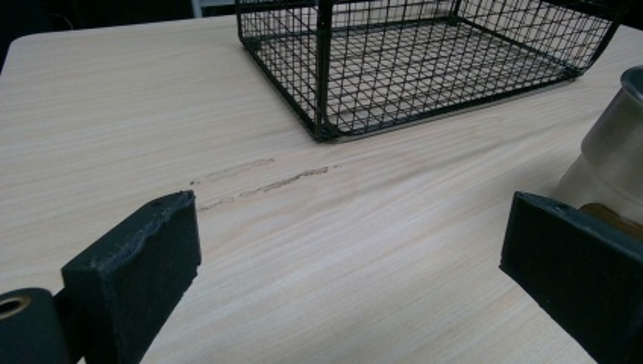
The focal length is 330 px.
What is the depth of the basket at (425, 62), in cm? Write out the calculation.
Real span ≈ 34.0 cm
Edge pixels: (263, 70), (586, 70)
Span in the image = 586 - 263 = 323 px
Depth = focal length × real span / span in the image = 330 × 34.0 / 323 = 34.7 cm
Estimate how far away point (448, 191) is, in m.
0.21
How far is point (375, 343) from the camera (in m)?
0.14
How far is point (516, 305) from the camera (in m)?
0.16
